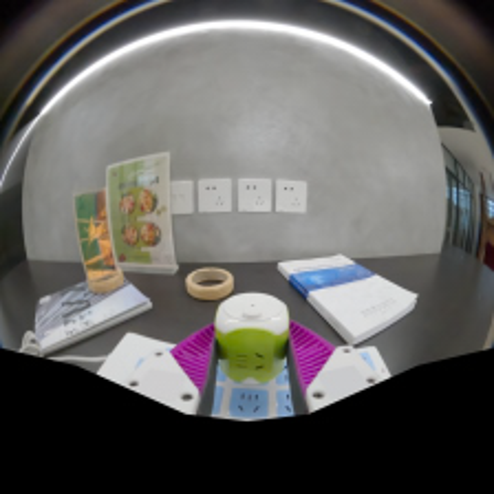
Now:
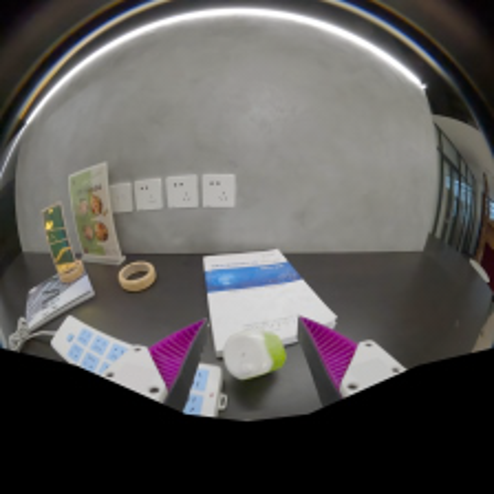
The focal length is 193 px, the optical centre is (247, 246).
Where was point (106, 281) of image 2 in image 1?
[164, 290]
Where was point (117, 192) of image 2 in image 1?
[175, 191]
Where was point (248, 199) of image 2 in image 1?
[316, 206]
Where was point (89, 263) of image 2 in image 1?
[127, 272]
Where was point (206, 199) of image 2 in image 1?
[279, 204]
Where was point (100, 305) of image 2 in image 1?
[164, 318]
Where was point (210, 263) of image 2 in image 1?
[291, 267]
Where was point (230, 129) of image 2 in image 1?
[300, 138]
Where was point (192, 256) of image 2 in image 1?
[260, 265]
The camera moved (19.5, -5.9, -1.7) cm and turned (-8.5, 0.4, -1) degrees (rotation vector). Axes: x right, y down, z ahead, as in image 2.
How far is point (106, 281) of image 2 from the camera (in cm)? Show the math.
In image 1: (164, 290)
Lens distortion: too large to triangulate
Estimated depth ≈ 41.7 cm
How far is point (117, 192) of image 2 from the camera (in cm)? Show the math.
In image 1: (175, 191)
Lens distortion: too large to triangulate
Estimated depth ≈ 47.2 cm
